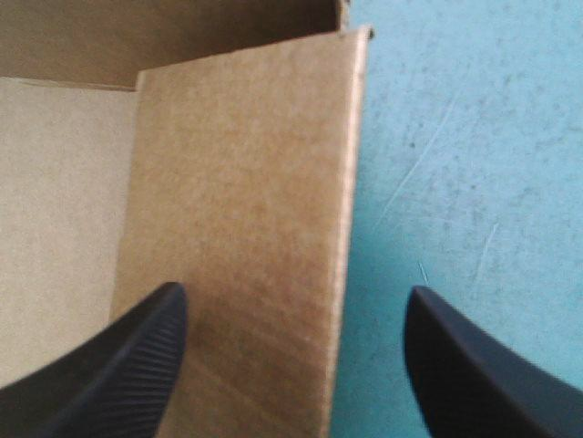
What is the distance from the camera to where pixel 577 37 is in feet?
0.632

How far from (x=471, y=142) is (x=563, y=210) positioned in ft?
0.154

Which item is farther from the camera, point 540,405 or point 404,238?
point 404,238

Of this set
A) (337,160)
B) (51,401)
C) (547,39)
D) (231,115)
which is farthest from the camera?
(547,39)

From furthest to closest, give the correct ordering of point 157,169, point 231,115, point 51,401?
1. point 157,169
2. point 231,115
3. point 51,401

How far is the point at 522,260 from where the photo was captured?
193mm

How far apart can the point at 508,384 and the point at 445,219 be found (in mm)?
128

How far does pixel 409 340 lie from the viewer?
0.115 m

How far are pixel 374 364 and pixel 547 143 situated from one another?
0.121 metres

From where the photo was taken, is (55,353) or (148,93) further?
(55,353)

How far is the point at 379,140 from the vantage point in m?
0.202

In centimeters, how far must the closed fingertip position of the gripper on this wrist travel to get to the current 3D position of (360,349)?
9.1

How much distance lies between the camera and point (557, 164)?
192 millimetres

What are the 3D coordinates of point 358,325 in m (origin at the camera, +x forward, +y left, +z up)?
(0.201, -0.030, -0.057)

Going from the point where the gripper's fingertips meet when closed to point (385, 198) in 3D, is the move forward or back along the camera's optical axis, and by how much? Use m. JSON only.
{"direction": "forward", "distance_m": 0.079}

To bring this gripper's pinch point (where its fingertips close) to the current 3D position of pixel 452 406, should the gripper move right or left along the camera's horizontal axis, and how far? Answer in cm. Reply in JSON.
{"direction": "right", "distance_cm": 3.1}

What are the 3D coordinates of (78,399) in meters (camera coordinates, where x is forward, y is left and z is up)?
(0.068, 0.032, -0.030)

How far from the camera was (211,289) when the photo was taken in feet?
0.398

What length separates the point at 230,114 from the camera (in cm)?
12.0

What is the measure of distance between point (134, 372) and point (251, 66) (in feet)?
0.248

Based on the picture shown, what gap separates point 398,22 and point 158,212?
0.136m

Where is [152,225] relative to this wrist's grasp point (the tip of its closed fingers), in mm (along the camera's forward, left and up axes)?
(27, 47, 23)

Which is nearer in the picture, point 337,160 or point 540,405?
point 540,405

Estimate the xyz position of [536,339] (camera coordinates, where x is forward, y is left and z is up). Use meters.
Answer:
(0.191, -0.103, -0.060)

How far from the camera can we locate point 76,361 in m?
0.080

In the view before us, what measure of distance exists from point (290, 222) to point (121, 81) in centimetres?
14.3

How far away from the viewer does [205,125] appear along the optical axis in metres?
0.129
